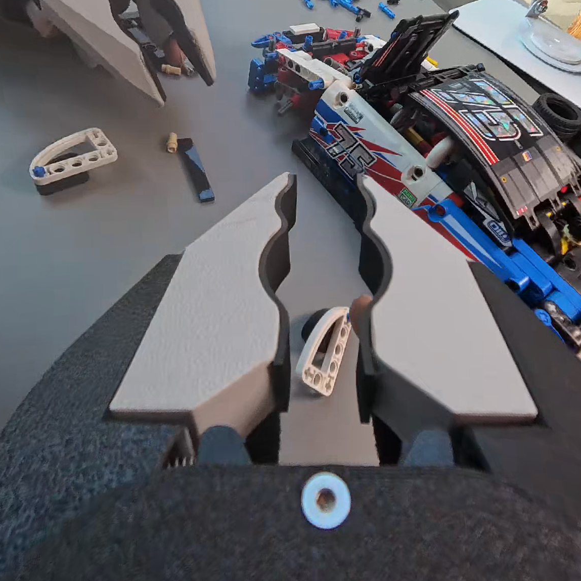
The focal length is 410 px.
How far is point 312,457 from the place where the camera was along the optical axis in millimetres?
176

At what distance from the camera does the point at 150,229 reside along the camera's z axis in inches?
8.21

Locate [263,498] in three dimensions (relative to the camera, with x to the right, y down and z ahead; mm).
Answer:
(-3, 24, 56)

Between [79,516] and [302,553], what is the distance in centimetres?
2.7

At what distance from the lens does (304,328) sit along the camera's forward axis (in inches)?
7.44

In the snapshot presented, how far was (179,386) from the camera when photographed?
73 mm

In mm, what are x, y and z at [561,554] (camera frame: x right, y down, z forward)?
(31, 28, 49)

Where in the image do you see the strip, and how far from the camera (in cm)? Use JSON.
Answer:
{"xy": [192, 166], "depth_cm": 22.7}

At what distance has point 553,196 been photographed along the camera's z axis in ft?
0.621

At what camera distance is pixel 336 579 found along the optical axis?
0.050 metres

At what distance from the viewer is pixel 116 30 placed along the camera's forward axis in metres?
0.175

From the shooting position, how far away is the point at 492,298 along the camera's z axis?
0.269ft
